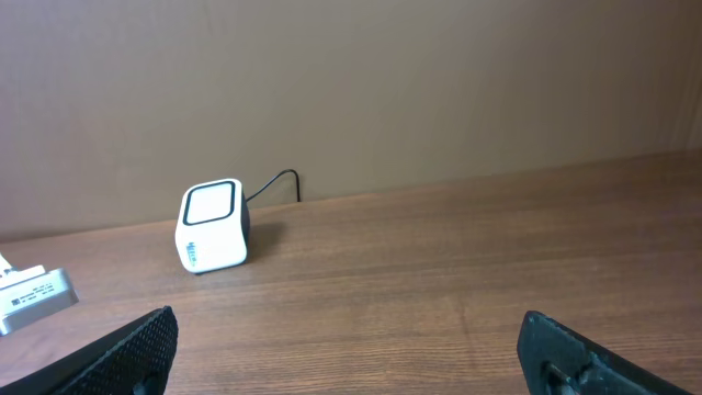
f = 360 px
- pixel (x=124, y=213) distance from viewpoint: 68 cm
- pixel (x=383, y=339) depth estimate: 33 cm
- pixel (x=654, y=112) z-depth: 57 cm
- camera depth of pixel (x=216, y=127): 60 cm
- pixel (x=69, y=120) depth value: 61 cm
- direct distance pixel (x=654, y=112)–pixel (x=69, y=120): 97 cm
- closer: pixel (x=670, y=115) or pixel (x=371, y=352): Pixel (x=371, y=352)
